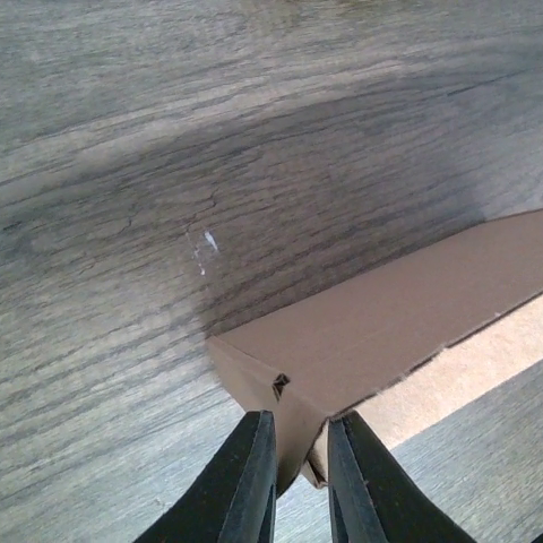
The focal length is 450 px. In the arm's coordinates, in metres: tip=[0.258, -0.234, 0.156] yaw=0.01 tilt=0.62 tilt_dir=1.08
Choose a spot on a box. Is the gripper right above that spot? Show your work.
Box: pixel (402, 344)
Where the gripper would land: (291, 428)
Offset right in the picture ≈ 0.038 m
Offset up in the picture ≈ 0.018 m
Picture right, in the arm's axes = (cos(yaw), sin(yaw)) = (cos(0.01), sin(0.01)) = (1.000, 0.010)
Picture up, in the arm's axes = (-sin(yaw), cos(yaw)) = (-0.010, 1.000)
Move = offset right × picture right + offset up × picture up = 0.038 × (1.000, 0.010) + 0.018 × (-0.010, 1.000) = (0.038, 0.018) m
Target = tip + move = (0.258, -0.234) + (0.038, 0.018) = (0.296, -0.216) m
Distance to move = √(0.038² + 0.018²) = 0.042 m
Lined up (within 0.02 m)? 0.042 ≥ 0.02, so no
